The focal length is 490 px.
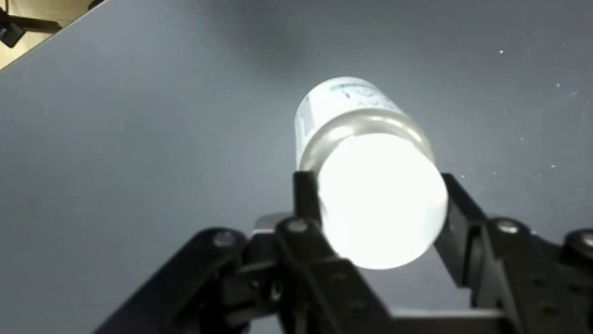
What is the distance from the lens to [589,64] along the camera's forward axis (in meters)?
0.42

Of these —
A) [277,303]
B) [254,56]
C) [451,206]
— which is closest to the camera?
[277,303]

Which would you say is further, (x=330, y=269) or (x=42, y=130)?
(x=42, y=130)

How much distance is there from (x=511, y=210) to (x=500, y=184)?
27mm

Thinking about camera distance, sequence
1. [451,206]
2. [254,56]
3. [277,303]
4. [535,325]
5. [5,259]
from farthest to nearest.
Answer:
[5,259] > [254,56] > [451,206] > [277,303] > [535,325]

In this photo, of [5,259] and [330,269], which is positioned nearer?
[330,269]

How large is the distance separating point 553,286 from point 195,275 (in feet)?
0.24

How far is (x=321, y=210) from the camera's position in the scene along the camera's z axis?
0.14 m

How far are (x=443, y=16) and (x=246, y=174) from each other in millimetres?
212

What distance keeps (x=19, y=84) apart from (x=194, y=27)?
0.15 metres

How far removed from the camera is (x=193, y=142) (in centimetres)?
41.6

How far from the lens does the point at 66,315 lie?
1.463 ft

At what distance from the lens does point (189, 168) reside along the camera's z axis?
16.59 inches

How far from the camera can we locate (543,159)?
0.44 meters

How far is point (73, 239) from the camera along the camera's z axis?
0.43 m

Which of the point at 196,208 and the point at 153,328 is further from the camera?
the point at 196,208

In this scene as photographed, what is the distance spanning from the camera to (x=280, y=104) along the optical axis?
0.41 meters

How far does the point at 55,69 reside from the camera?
15.52 inches

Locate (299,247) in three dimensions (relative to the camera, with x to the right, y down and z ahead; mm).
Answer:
(1, 19, 117)

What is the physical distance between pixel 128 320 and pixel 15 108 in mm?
375

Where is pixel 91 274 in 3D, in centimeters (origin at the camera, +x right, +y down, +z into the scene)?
(-18.3, 9.6, 43.8)

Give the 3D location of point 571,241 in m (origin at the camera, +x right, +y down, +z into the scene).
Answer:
(0.067, 0.018, 0.122)
